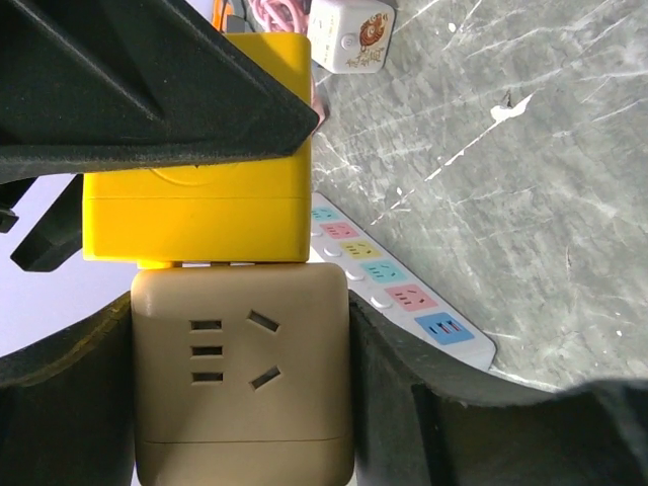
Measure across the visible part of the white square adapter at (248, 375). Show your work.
Physical span ~ 3.7 cm
Edge pixels: (135, 379), (349, 373)
Span in pixels = sqrt((349 - 135)**2 + (379 - 373)**2) = 214 px
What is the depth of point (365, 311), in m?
0.12
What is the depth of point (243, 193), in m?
0.11
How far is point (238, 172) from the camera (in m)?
0.11
